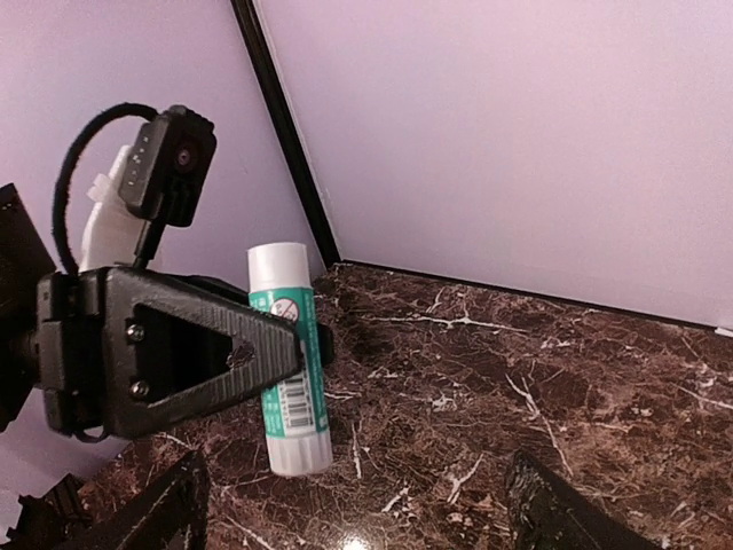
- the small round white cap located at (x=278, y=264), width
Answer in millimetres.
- 20 millimetres
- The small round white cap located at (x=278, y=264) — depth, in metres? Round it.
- 0.13 metres
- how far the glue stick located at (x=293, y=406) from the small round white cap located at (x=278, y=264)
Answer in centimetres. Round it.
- 5 centimetres
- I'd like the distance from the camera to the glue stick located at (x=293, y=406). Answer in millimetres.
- 122 millimetres
